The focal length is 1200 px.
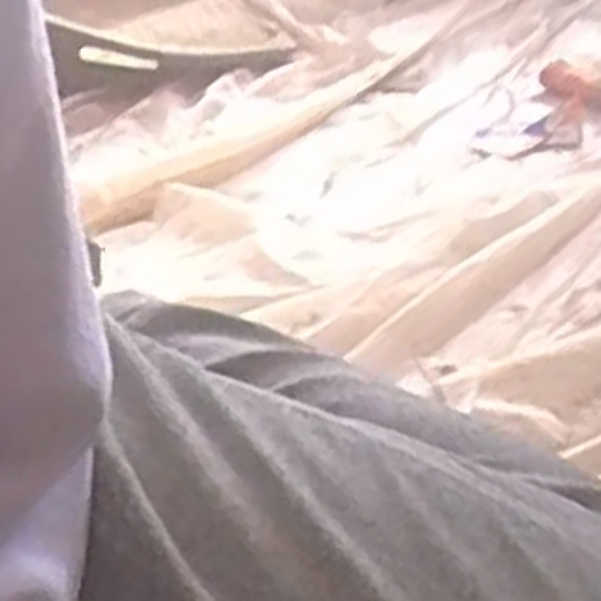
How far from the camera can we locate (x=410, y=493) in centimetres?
28.2

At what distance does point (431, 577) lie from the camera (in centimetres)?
26.0

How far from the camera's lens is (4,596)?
0.789 ft

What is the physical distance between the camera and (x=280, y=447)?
29.3cm

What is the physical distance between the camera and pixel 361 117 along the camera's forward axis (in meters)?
1.128

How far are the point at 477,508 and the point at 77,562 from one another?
0.092 metres

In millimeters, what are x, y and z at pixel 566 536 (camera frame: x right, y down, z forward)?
(64, 56, 280)

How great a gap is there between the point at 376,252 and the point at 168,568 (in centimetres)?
63.7

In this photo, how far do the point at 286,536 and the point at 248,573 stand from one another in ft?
0.041

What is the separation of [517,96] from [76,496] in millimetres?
938

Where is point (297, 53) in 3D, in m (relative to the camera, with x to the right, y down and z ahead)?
(-0.001, -0.266, 1.336)

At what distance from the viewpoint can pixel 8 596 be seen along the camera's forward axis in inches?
9.52

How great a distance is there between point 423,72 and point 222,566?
101.0 centimetres

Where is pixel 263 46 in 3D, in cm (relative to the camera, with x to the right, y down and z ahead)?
(-3.9, -28.2, 138.0)

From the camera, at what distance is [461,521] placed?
0.900 feet

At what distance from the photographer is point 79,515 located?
0.889 ft

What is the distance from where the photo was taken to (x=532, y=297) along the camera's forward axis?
81.7cm

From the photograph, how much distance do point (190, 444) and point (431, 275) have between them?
0.563 m
